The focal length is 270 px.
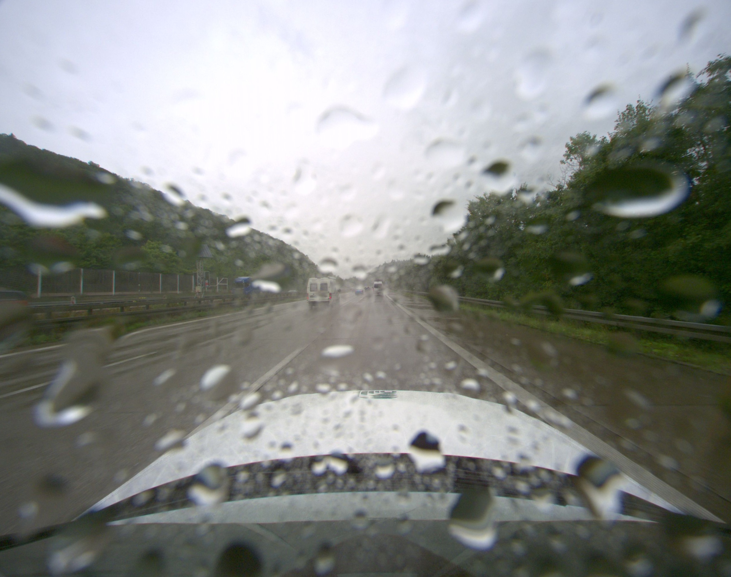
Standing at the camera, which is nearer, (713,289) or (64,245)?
(713,289)

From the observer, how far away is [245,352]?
7.03 meters

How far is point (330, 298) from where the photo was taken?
66.6ft

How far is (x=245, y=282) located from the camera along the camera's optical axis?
165ft

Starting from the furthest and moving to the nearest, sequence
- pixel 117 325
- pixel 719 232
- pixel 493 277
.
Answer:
1. pixel 493 277
2. pixel 117 325
3. pixel 719 232

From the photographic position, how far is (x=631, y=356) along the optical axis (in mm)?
5884

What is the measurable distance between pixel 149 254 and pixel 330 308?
46344mm

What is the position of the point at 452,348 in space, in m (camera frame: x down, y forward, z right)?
(1.54, 6.87, 2.05)

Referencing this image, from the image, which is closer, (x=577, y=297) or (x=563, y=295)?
(x=577, y=297)

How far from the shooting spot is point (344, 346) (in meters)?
7.51

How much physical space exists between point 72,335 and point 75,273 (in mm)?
34518

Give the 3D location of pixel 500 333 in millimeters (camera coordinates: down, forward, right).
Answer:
(1473, 8695, 4137)

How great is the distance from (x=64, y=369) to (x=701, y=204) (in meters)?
17.9

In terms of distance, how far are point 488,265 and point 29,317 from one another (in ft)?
89.4

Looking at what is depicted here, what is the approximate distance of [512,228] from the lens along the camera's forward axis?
68.2 feet

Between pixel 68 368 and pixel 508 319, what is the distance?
13687 mm

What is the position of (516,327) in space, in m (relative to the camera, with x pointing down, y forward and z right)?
(1.61, 10.88, 5.81)

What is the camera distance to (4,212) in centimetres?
2879

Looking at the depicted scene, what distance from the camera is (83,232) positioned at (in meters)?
35.0

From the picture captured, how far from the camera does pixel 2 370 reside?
5739 mm

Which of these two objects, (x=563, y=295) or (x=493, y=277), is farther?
(x=493, y=277)

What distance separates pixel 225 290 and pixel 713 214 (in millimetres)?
72492

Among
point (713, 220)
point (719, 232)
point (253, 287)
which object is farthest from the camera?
point (253, 287)
